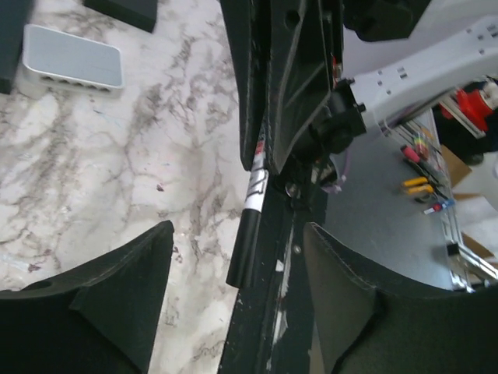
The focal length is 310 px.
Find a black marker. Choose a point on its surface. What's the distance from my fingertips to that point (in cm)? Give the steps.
Where the fingertips would meet: pixel (237, 229), depth: about 14.9 cm
Black marker: pixel (239, 276), depth: about 15.3 cm
Forward = object depth - fingertip depth = 15.3 - 14.9 = 0.4 cm
Right of the fingertips: about 0.1 cm
Down from the fingertips: about 2.4 cm
Distance = sqrt(forward^2 + right^2 + down^2) = sqrt(0.4^2 + 0.1^2 + 2.4^2) = 2.4 cm
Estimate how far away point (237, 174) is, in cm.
45.8
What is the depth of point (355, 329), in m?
0.076
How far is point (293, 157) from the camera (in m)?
0.520
